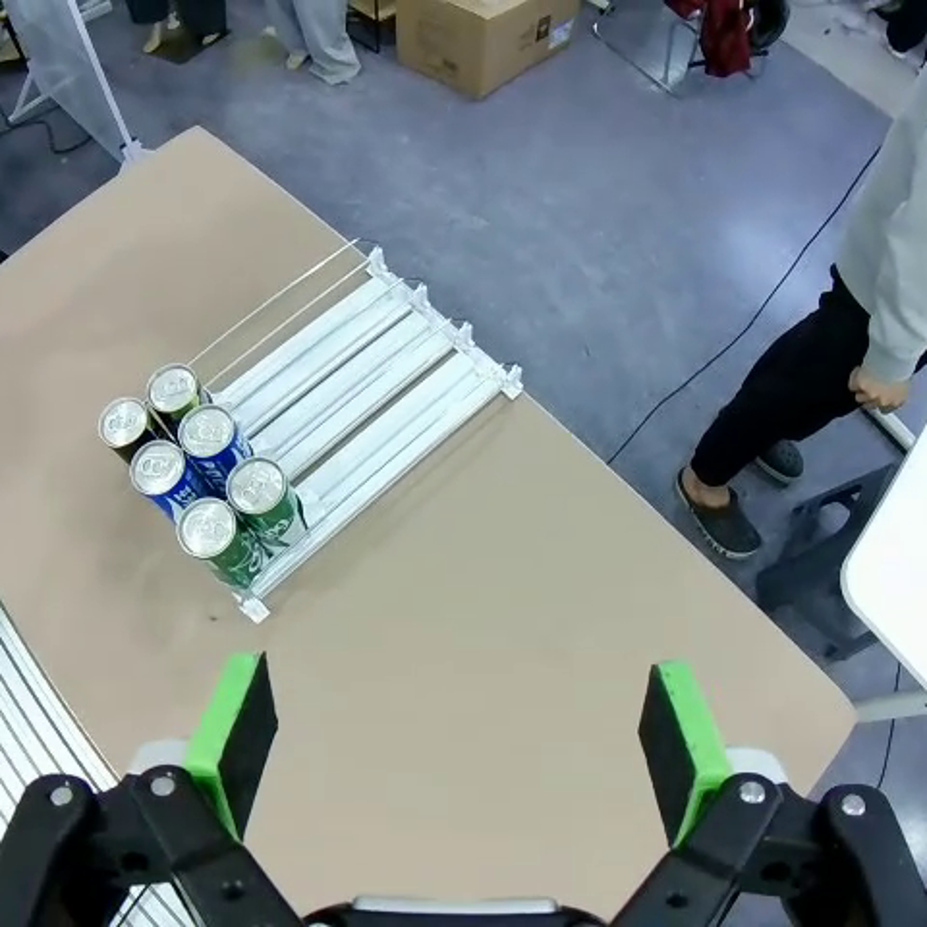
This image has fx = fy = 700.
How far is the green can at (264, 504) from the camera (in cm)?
59.6
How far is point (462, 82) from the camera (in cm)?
211.7
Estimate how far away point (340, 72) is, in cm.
212.9
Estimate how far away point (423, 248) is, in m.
1.925
